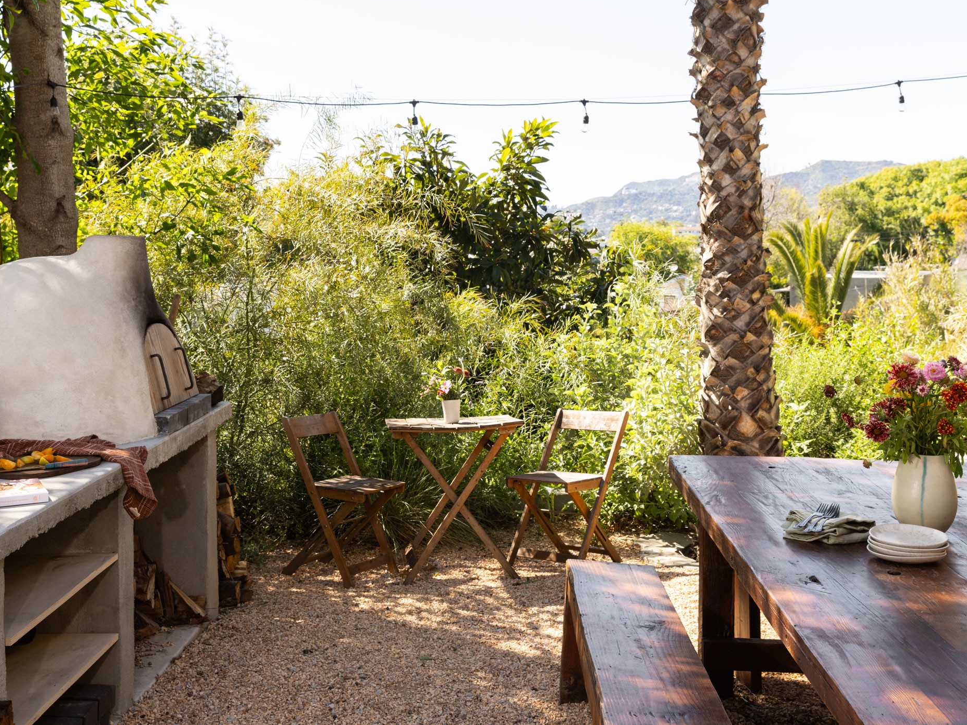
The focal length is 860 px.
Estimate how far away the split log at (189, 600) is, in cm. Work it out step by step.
Edges: (165, 575), (207, 619)
True size ~ 31.4 cm
Apparent size = sqrt((207 - 165)**2 + (619 - 575)**2) = 61 px
Depth = focal length * true size / apparent size = 860 * 31.4 / 61 = 442.7 cm
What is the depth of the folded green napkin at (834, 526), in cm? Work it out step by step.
Edges: (781, 524), (869, 530)
True size ~ 26.9 cm
Apparent size = sqrt((869 - 781)**2 + (530 - 524)**2) = 88 px
Depth = focal length * true size / apparent size = 860 * 26.9 / 88 = 262.9 cm
